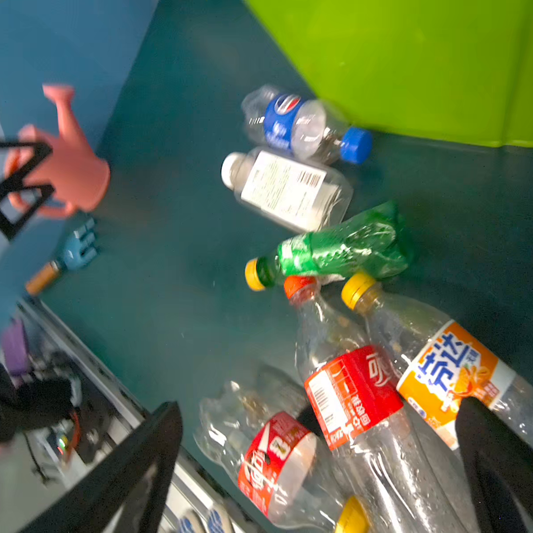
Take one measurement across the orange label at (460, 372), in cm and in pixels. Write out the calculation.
Real size ≈ 5.6 cm
Edge pixels: (422, 416), (484, 346)
Size in the image = √((484 - 422)² + (416 - 346)²) = 94 px
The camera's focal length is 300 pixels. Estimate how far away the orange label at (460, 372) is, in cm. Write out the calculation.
Depth = focal length · real size / size in the image = 300 · 5.6 / 94 = 17.9 cm
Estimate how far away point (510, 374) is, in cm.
17.5
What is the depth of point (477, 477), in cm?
8.5
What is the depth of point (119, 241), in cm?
49.4
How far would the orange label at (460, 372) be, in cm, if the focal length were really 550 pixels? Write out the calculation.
Depth = focal length · real size / size in the image = 550 · 5.6 / 94 = 32.8 cm
